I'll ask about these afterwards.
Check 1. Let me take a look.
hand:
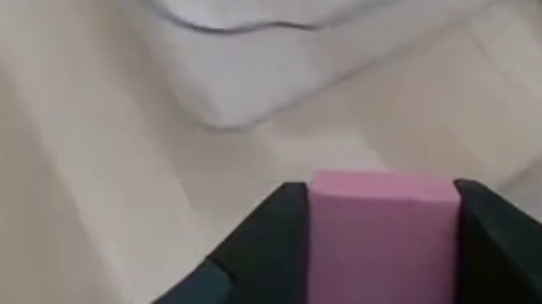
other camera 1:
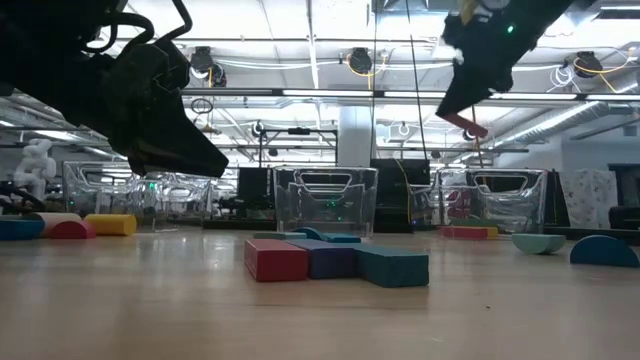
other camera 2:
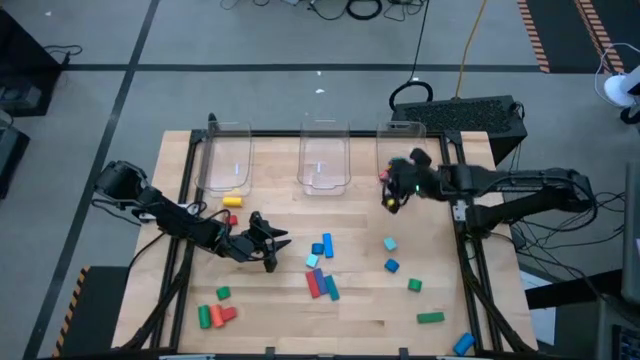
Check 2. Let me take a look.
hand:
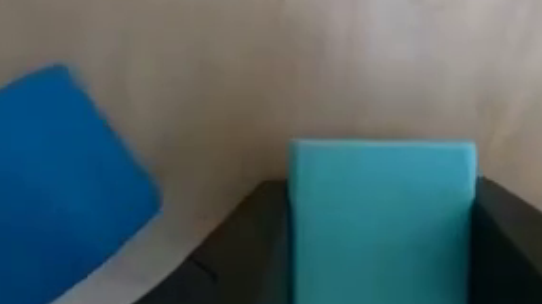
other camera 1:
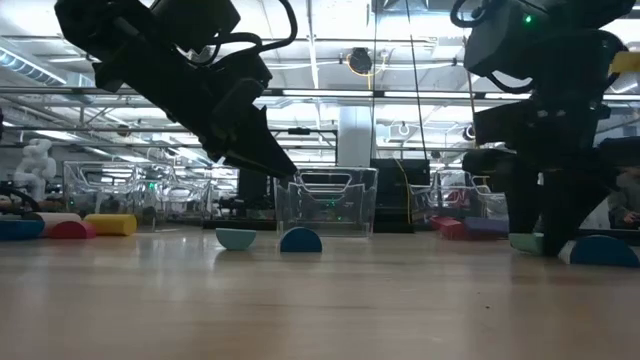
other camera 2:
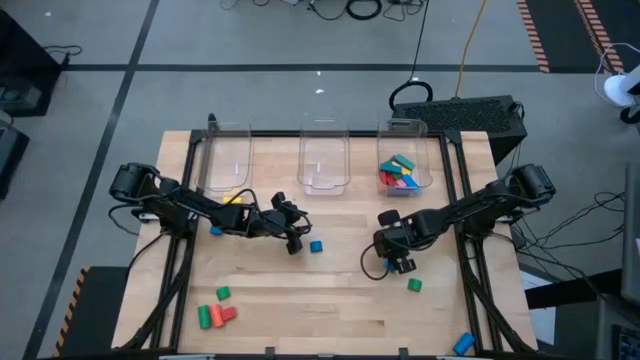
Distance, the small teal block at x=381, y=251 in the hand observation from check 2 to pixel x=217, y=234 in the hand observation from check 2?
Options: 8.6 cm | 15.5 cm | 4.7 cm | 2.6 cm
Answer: 2.6 cm
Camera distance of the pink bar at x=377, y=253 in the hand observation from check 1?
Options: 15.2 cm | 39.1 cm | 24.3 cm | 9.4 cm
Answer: 9.4 cm
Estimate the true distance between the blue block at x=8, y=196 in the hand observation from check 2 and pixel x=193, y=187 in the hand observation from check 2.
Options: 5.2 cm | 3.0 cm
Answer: 3.0 cm
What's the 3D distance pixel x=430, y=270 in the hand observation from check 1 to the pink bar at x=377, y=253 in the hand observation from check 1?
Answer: 0.9 cm.
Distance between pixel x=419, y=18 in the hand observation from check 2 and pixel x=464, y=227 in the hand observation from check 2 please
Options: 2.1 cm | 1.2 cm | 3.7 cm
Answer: 3.7 cm
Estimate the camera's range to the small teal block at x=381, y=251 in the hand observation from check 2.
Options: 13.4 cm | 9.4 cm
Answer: 9.4 cm
